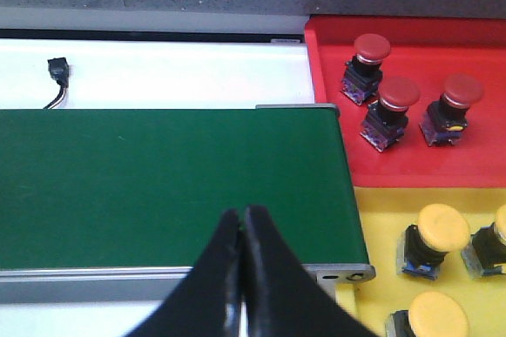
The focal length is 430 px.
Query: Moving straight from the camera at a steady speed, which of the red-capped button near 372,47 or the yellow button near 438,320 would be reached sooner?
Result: the yellow button
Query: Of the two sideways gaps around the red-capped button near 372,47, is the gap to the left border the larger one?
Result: yes
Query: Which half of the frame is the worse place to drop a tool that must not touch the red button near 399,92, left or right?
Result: right
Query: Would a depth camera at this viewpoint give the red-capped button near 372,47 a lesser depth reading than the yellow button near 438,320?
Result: no
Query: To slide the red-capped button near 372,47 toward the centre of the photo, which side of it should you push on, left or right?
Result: right
